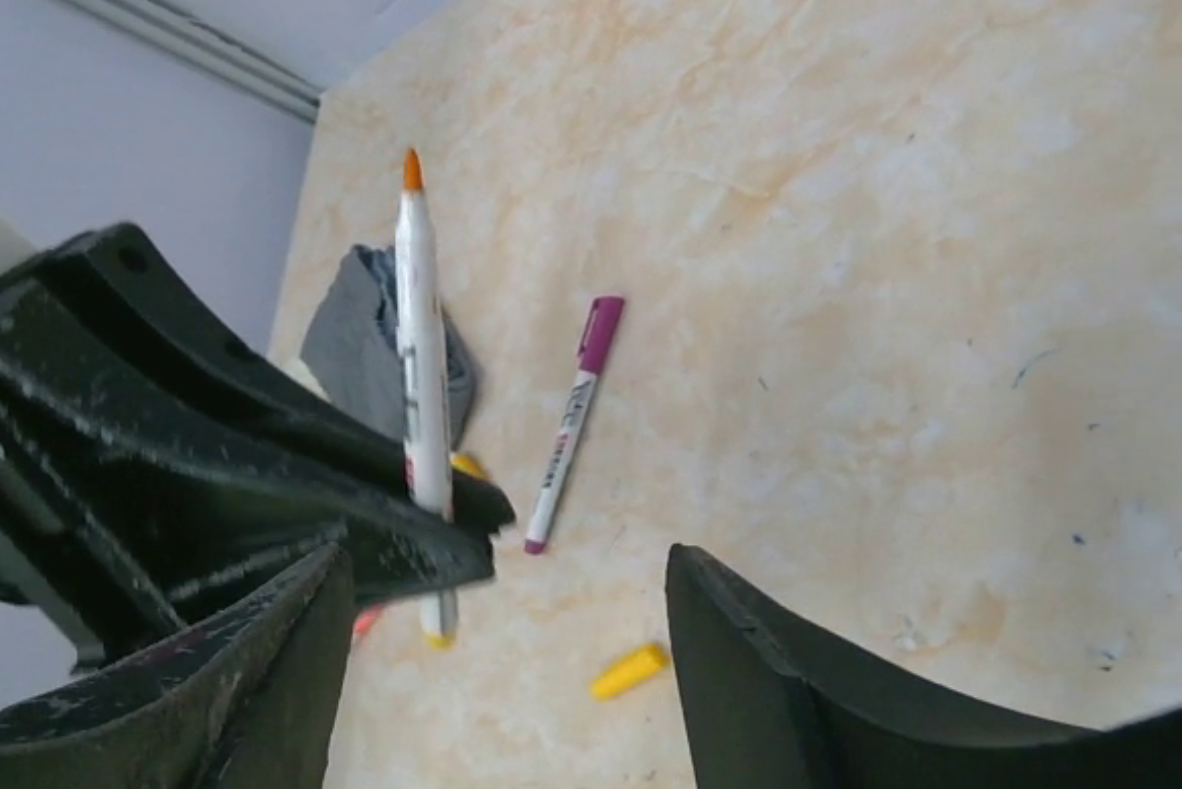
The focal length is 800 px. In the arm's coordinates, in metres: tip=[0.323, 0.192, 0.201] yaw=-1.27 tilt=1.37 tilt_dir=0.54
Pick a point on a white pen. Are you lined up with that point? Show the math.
White pen: at (422, 351)
Where the gripper would land if lowered straight down: (935, 655)
Error right in the image ≈ -0.015 m
Error up in the image ≈ 0.046 m
Image right, in the arm's axes = (cos(yaw), sin(yaw)) = (cos(-1.27), sin(-1.27)) = (0.296, -0.955)
Image up, in the arm's axes = (-sin(yaw), cos(yaw)) = (0.955, 0.296)
Move = error right × image right + error up × image up = -0.015 × (0.296, -0.955) + 0.046 × (0.955, 0.296) = (0.039, 0.028) m
Goal = tip + move = (0.323, 0.192) + (0.039, 0.028) = (0.362, 0.220) m
Length of the move = √(0.039² + 0.028²) = 0.048 m
Lined up (within 0.02 m)? 0.048 ≥ 0.02, so no
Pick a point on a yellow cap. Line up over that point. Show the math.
Yellow cap: at (639, 666)
Where the gripper would land if lowered straight down: (935, 655)
Error right in the image ≈ -0.122 m
Error up in the image ≈ 0.008 m
Image right, in the arm's axes = (cos(yaw), sin(yaw)) = (cos(-1.27), sin(-1.27)) = (0.296, -0.955)
Image up, in the arm's axes = (-sin(yaw), cos(yaw)) = (0.955, 0.296)
Move = error right × image right + error up × image up = -0.122 × (0.296, -0.955) + 0.008 × (0.955, 0.296) = (-0.028, 0.119) m
Goal = tip + move = (0.323, 0.192) + (-0.028, 0.119) = (0.295, 0.311) m
Length of the move = √((-0.028)² + 0.119²) = 0.122 m
Already lined up (within 0.02 m)? 0.122 ≥ 0.02, so no
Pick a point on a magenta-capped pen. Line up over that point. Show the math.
Magenta-capped pen: at (607, 307)
Where the gripper would land if lowered straight down: (935, 655)
Error right in the image ≈ -0.124 m
Error up in the image ≈ 0.187 m
Image right, in the arm's axes = (cos(yaw), sin(yaw)) = (cos(-1.27), sin(-1.27)) = (0.296, -0.955)
Image up, in the arm's axes = (-sin(yaw), cos(yaw)) = (0.955, 0.296)
Move = error right × image right + error up × image up = -0.124 × (0.296, -0.955) + 0.187 × (0.955, 0.296) = (0.142, 0.174) m
Goal = tip + move = (0.323, 0.192) + (0.142, 0.174) = (0.465, 0.366) m
Length of the move = √(0.142² + 0.174²) = 0.225 m
Already lined up (within 0.02 m)? 0.225 ≥ 0.02, so no
